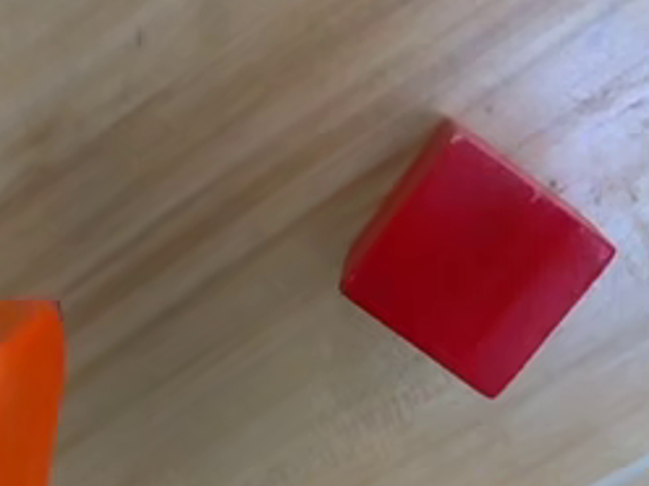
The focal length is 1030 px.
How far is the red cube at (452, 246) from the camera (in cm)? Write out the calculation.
Actual span ≈ 4.1 cm
Opposite edges: (389, 201), (556, 322)
Apparent span = sqrt((556 - 389)^2 + (322 - 201)^2) = 206 px
Depth = focal length * actual span / apparent span = 1030 * 4.1 / 206 = 20.5 cm
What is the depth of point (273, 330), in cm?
25.4
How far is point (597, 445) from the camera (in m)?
0.254
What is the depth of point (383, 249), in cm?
20.5
